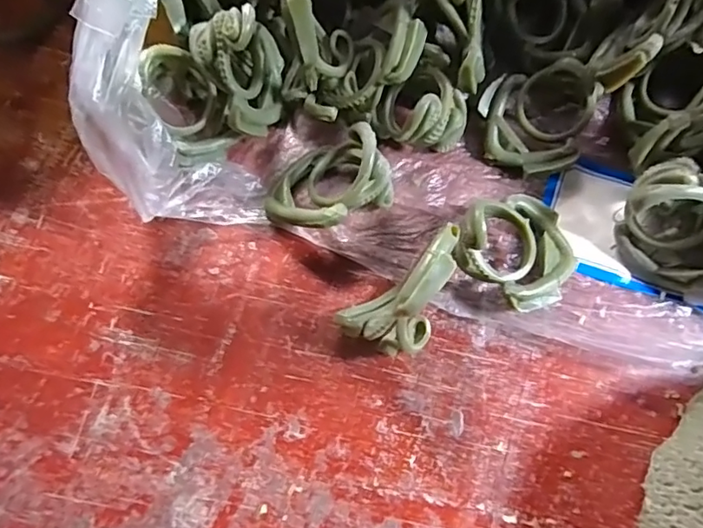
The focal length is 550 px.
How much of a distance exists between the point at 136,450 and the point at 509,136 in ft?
0.471

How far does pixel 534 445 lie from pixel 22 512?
0.137m

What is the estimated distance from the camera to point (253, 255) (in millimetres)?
166

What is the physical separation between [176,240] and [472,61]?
0.102 m

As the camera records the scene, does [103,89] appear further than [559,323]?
No

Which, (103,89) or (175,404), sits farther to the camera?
(175,404)

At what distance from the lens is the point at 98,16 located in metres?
0.121

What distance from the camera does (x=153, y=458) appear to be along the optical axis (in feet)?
0.485

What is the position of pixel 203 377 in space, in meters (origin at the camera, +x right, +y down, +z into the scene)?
(-0.042, 0.032, 0.155)

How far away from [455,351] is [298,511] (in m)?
0.061

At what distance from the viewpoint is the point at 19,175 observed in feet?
0.566

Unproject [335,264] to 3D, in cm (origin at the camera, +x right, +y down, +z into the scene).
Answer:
(-0.5, 0.0, 16.6)

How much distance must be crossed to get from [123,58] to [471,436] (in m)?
0.132

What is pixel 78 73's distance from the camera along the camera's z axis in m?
0.126

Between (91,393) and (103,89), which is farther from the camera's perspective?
(91,393)

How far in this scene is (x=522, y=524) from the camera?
14.4 cm

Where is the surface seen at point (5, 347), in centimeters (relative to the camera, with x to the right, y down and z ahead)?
(-9.9, 2.4, 15.6)

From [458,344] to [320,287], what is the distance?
0.144 ft

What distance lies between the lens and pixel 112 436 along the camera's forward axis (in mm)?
149

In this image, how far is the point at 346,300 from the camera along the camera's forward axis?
0.533 ft

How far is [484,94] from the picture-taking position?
174mm
